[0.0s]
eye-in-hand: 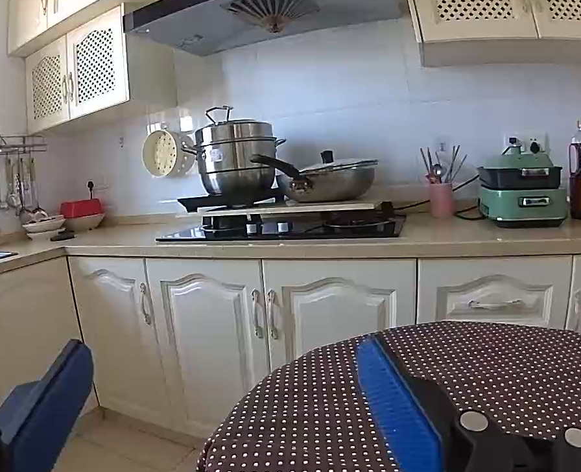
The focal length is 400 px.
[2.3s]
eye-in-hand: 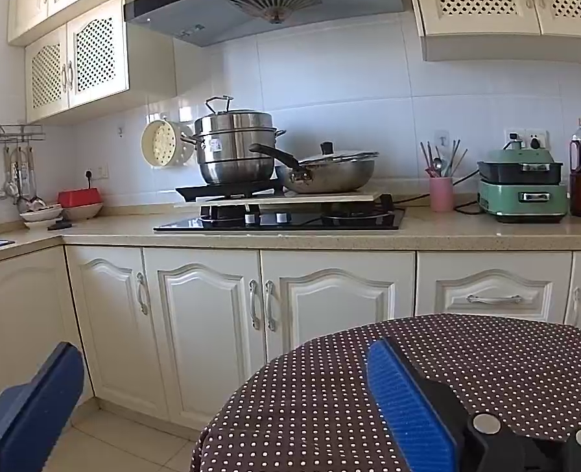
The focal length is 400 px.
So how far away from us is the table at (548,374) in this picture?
The table at (548,374) sits about 40.4 centimetres away.

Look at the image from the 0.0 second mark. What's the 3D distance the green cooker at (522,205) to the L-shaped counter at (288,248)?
I get 62.7 centimetres.

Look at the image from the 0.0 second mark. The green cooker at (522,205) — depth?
90.6 centimetres from the camera.

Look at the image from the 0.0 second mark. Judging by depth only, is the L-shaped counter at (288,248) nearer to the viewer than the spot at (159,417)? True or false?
true

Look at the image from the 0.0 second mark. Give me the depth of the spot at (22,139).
It's about 165.5 centimetres away.

